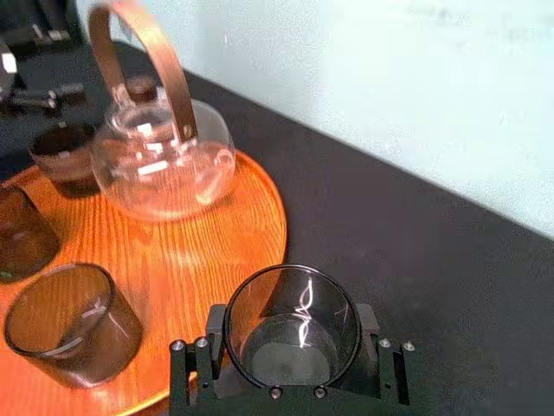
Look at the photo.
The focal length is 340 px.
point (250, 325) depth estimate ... 19.1cm
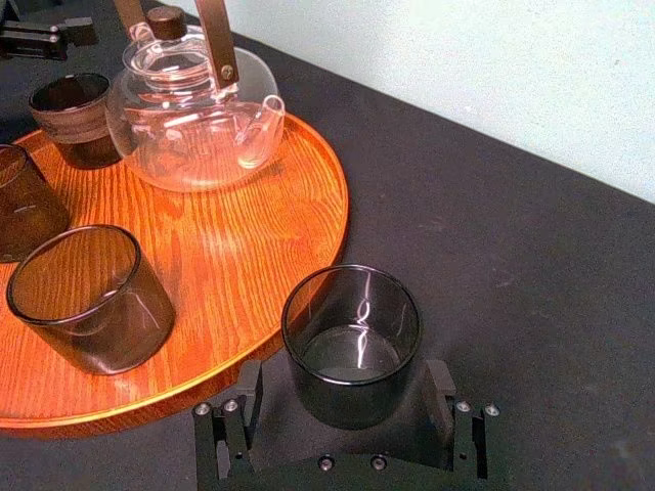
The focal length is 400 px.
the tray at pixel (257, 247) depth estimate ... 29.4cm
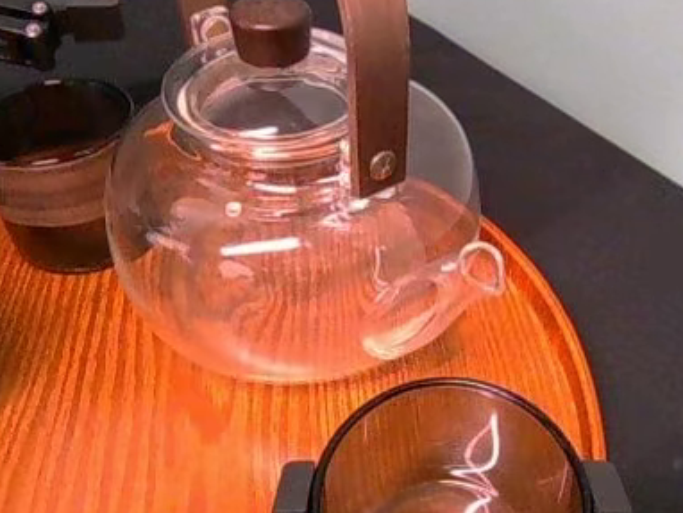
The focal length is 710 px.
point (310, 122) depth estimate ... 23.7cm
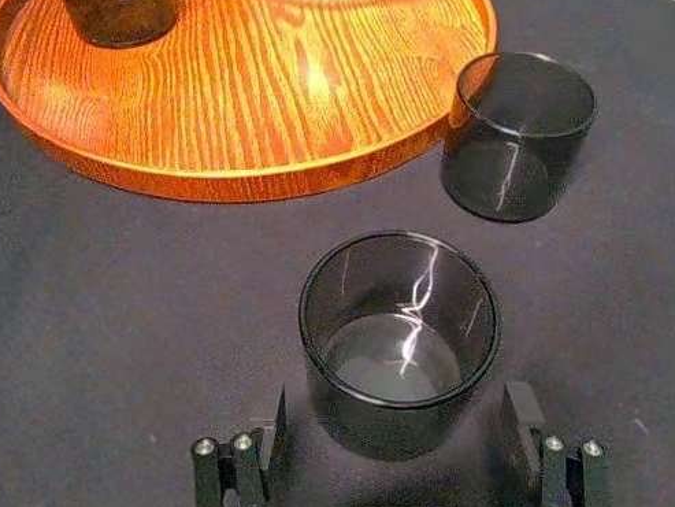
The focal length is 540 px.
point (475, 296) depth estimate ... 19.3cm
